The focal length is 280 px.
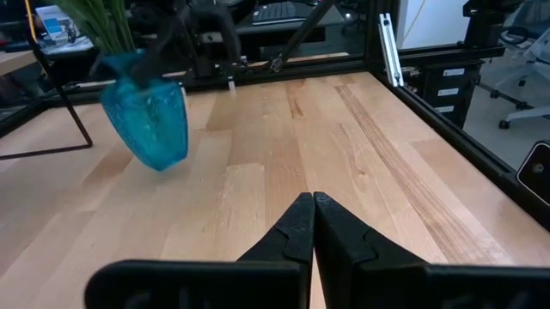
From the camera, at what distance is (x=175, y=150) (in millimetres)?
331

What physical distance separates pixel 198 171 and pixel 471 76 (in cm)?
62.9

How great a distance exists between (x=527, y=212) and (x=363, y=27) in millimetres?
472

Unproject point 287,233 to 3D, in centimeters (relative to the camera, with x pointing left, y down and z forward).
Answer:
(-0.2, 1.9, 7.0)

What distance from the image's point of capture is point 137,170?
37.1 centimetres

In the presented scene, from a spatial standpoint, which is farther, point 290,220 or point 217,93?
point 217,93

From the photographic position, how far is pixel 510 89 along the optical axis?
2.374m

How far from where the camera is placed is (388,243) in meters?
0.065

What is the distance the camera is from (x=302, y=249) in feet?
0.207

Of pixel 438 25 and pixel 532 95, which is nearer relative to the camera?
pixel 532 95

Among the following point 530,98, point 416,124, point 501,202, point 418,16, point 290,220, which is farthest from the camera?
point 418,16

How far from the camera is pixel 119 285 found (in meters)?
0.036

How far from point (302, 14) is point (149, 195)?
0.781 meters

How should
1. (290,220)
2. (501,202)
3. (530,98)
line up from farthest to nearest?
(530,98), (501,202), (290,220)

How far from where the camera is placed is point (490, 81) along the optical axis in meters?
2.521

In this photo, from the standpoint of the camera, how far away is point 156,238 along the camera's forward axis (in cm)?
26.7

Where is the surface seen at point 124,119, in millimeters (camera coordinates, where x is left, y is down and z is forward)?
(157, -38, 284)

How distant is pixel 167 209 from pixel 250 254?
0.874 ft

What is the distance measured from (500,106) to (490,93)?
0.269 meters

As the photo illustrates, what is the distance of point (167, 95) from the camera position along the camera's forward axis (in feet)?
0.989

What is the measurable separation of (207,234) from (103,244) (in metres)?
0.102

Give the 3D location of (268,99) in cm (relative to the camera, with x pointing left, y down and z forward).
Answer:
(1.7, -10.9, 53.3)

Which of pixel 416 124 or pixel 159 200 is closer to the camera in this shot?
pixel 159 200
